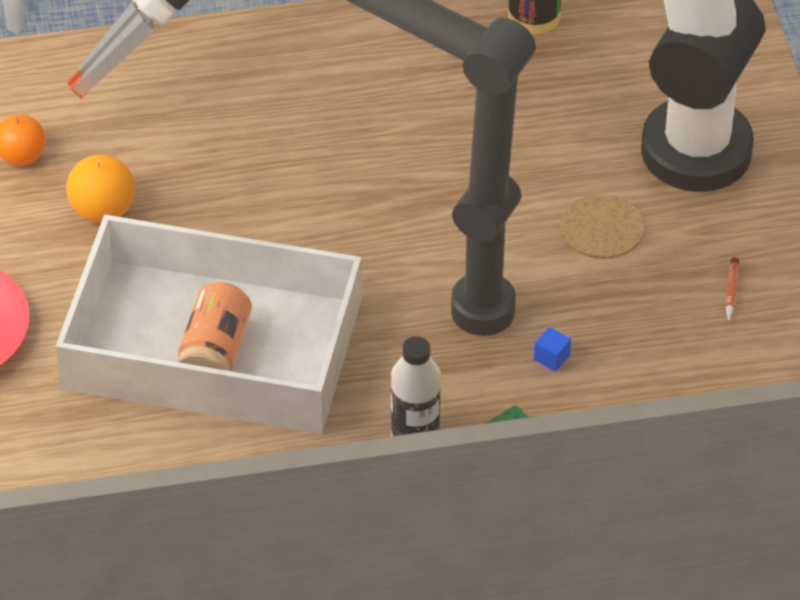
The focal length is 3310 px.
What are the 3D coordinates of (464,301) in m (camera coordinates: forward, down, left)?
(3.740, 0.002, -0.073)

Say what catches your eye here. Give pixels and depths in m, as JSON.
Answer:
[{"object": "pen", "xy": [732, 286], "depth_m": 3.788}, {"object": "jar", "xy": [215, 327], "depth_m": 3.673}]

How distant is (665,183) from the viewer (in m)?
3.902

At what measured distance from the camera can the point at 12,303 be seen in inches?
148.03

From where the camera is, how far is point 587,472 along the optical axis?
3.122 meters

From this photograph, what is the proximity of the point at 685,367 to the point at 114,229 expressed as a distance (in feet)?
2.193

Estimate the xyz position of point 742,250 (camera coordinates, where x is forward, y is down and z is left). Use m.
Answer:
(3.839, -0.057, -0.398)

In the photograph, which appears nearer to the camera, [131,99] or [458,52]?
[458,52]

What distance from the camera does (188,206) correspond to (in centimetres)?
388.0

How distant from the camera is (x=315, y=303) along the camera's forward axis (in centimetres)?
377.9

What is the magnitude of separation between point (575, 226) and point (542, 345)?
20.9 centimetres

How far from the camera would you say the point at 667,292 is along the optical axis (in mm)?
3796

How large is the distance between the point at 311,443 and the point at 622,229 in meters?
0.476

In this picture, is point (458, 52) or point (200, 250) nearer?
point (458, 52)

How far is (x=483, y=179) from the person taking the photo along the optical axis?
11.722 feet

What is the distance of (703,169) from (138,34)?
26.69 inches

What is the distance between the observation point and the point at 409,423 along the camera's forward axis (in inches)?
141.60
